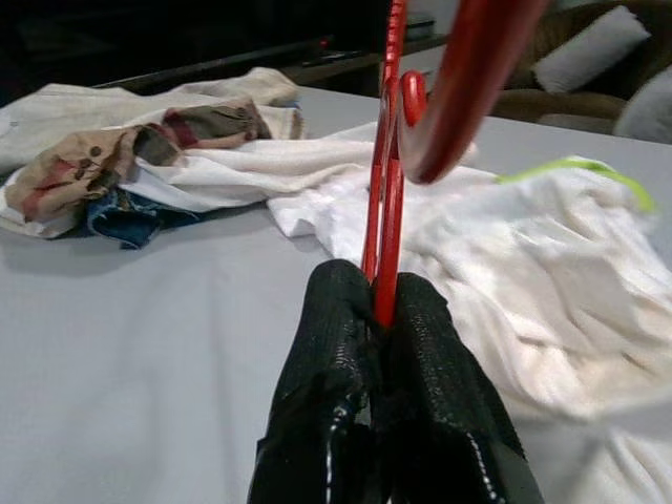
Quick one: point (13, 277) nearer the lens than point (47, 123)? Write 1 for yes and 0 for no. 1
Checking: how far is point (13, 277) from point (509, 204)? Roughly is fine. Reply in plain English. It's about 0.43m.
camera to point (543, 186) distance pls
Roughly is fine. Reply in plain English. Looks like 0.28m.
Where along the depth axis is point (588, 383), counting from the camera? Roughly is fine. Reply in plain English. Roughly 0.21m.
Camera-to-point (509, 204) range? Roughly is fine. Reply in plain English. The camera is 0.29m from point (509, 204).
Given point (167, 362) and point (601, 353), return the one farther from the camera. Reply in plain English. Point (167, 362) is more distant.
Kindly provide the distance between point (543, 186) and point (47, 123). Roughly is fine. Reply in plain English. It's about 0.60m.
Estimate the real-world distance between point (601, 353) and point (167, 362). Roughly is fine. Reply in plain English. About 0.25m, straight-line.
